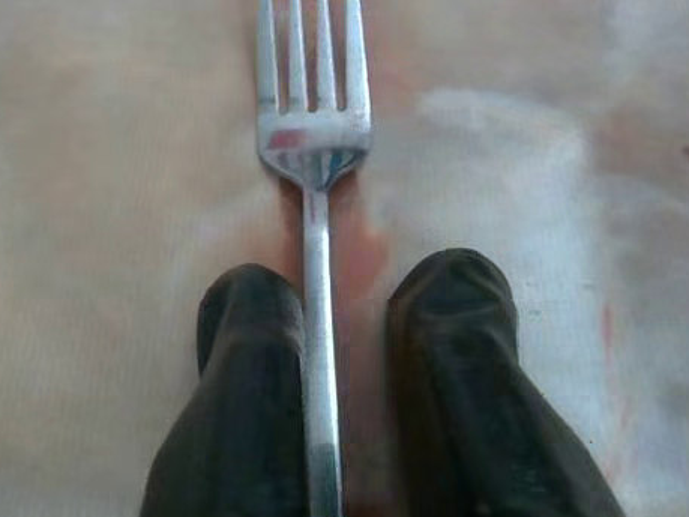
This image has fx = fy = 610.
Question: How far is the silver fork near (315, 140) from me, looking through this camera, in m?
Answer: 0.119 m

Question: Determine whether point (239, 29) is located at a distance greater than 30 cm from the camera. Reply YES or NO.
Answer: NO

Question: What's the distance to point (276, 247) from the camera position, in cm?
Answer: 11.1 cm

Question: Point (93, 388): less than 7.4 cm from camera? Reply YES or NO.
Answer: NO

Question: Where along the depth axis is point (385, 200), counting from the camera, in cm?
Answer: 11.6 cm

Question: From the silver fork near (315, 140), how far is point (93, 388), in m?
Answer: 0.061 m

